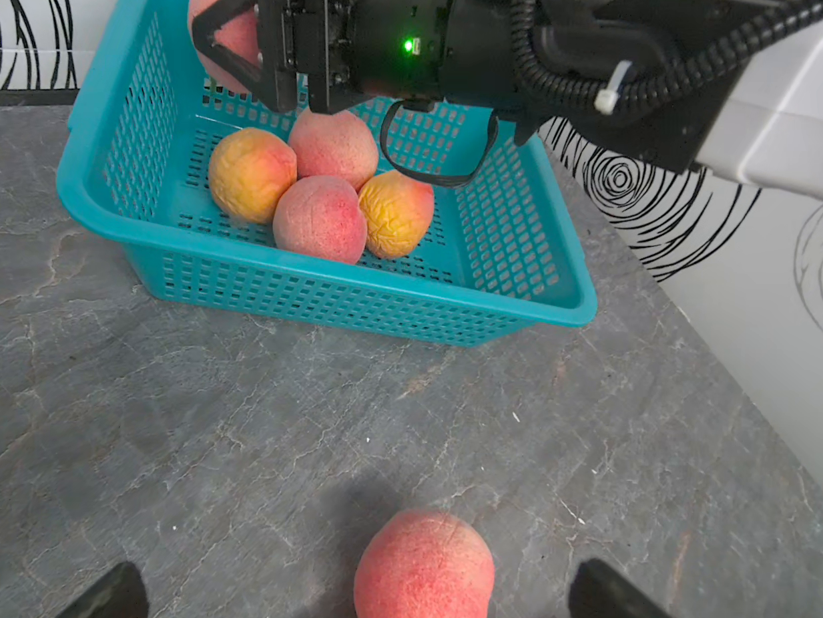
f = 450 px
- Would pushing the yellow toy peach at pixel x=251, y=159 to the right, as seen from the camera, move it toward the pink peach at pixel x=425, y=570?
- yes
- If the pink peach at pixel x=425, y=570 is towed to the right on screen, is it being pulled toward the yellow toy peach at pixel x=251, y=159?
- no
